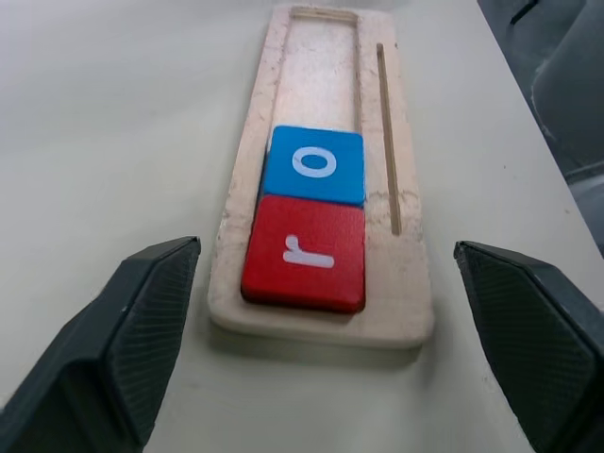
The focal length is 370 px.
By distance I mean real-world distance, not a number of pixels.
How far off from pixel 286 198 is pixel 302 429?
57 millimetres

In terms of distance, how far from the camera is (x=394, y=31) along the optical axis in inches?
6.52

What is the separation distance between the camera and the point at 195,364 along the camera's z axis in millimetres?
88

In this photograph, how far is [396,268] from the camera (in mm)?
97

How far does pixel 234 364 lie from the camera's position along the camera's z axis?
89 millimetres

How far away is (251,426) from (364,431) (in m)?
0.025

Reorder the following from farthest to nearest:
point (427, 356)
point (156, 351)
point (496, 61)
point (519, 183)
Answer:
point (496, 61), point (519, 183), point (427, 356), point (156, 351)

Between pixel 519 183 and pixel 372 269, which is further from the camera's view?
pixel 519 183

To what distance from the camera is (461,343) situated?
3.68 inches

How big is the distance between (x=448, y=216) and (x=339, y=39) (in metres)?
0.098

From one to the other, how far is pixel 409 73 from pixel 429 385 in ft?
0.424

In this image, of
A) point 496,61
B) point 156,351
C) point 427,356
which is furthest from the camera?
point 496,61

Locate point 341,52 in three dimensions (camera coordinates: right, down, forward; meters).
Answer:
(0.017, -0.076, 0.158)

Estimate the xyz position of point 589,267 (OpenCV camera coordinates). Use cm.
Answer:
(8.5, 1.1, 10.8)

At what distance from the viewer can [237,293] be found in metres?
0.092

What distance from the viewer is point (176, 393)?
0.083 metres

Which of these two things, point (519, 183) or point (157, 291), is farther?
point (519, 183)

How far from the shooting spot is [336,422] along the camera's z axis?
8.3cm

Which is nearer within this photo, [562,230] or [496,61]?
[562,230]

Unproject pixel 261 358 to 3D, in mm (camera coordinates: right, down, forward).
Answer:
(-10, 31, 90)

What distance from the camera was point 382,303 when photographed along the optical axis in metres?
0.092

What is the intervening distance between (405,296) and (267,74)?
0.332 feet

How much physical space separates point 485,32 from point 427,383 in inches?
7.02
